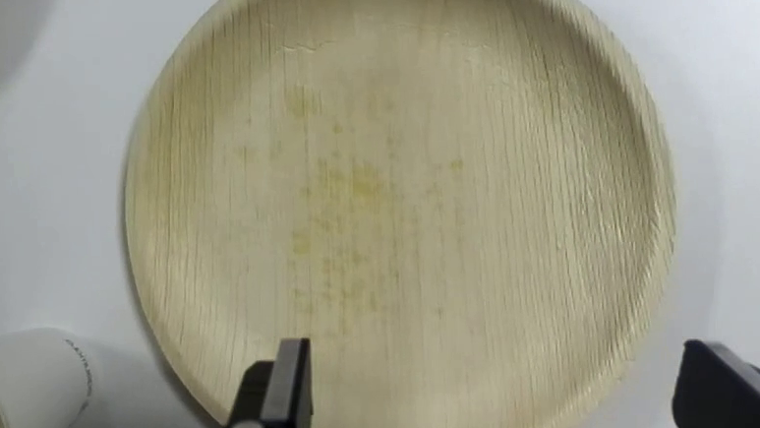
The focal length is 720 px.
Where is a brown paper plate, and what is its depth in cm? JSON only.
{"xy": [400, 194], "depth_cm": 32.9}
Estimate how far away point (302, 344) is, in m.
0.15
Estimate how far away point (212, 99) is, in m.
0.34
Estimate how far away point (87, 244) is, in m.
0.36
